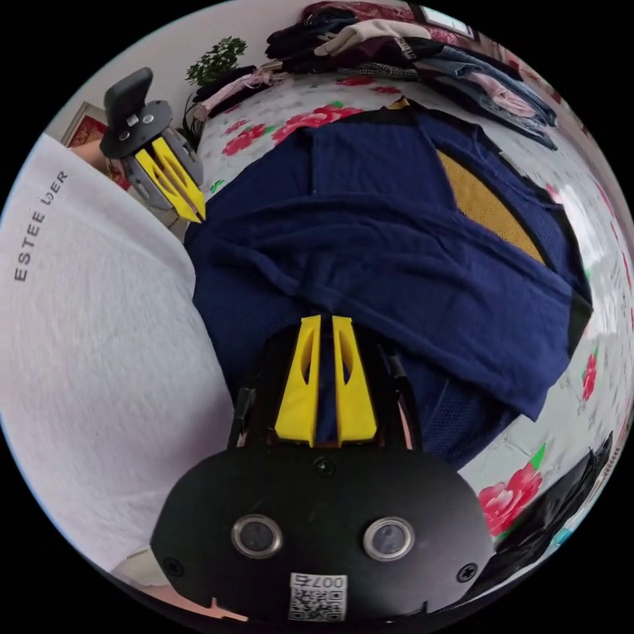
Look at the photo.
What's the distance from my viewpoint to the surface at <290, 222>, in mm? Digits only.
209

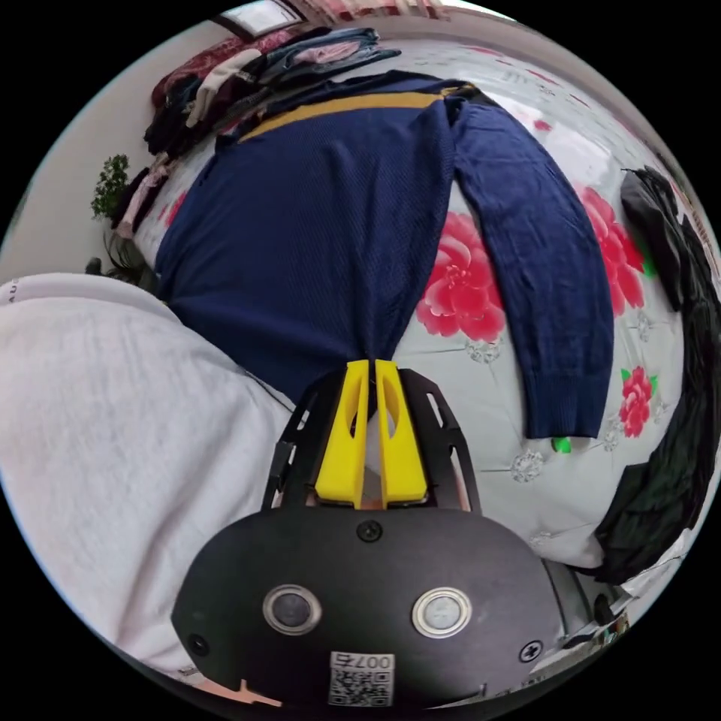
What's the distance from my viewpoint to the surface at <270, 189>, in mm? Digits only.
216

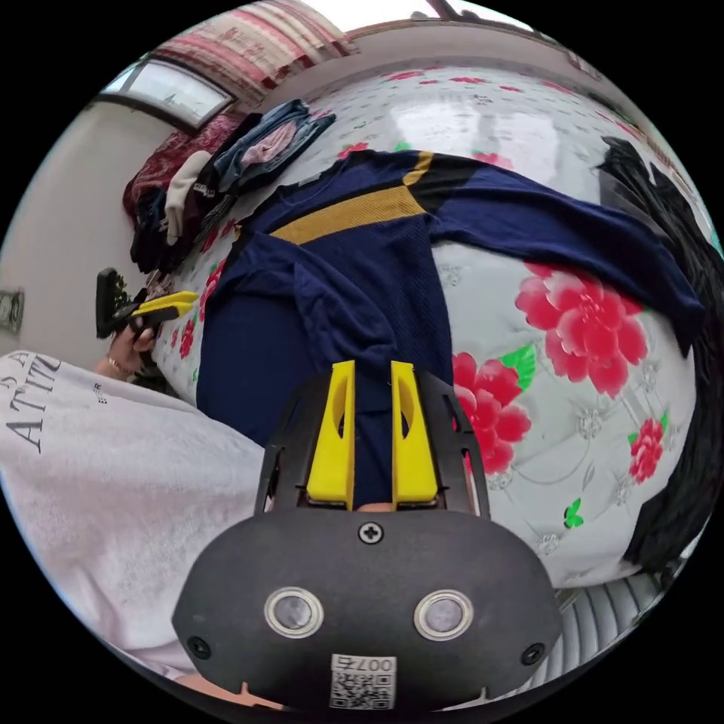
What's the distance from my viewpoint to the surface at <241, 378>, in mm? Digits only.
340

